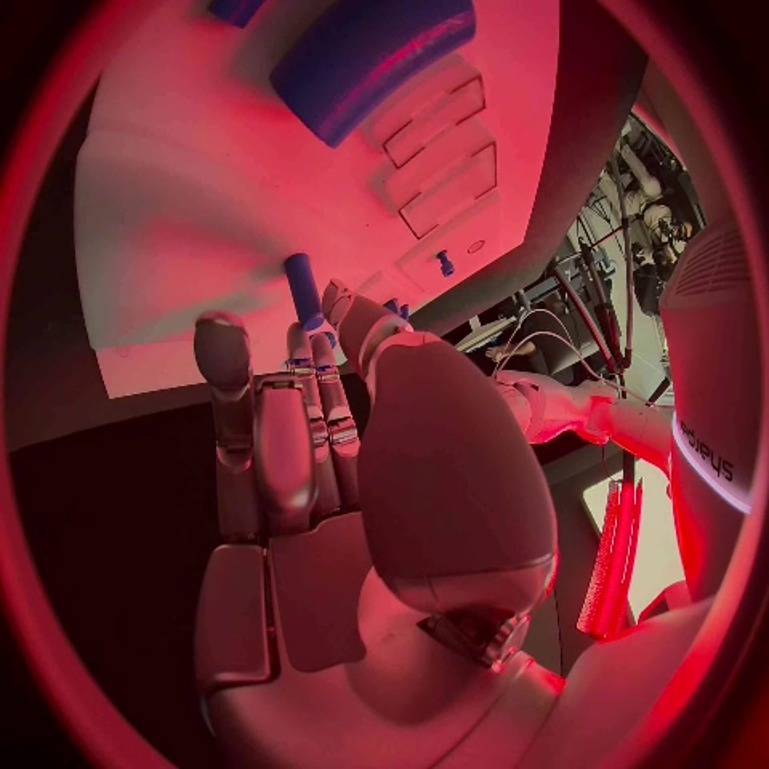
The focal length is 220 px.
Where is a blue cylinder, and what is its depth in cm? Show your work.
Location: (297, 268)
Edge pixels: (294, 255), (314, 328)
Span in the image = sqrt((314 - 294)^2 + (328 - 255)^2) = 76 px
Actual span ≈ 4.1 cm
Depth = focal length * actual span / span in the image = 220 * 4.1 / 76 = 11.9 cm
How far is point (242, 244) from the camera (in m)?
0.099
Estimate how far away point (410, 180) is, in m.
0.097
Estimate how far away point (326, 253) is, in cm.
14.5
